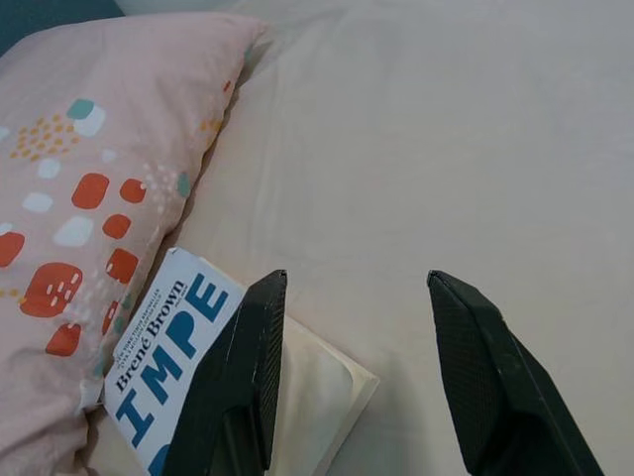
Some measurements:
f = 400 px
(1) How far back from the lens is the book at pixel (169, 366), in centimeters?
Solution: Looks like 28.6cm.
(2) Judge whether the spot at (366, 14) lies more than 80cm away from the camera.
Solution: No.
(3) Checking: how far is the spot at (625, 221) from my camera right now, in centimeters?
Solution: Around 22.8cm.
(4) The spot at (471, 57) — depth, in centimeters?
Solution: I'd say 37.5cm.
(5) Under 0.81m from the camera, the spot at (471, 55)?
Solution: Yes.
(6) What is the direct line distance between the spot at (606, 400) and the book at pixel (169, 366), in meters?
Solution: Just about 0.261m.
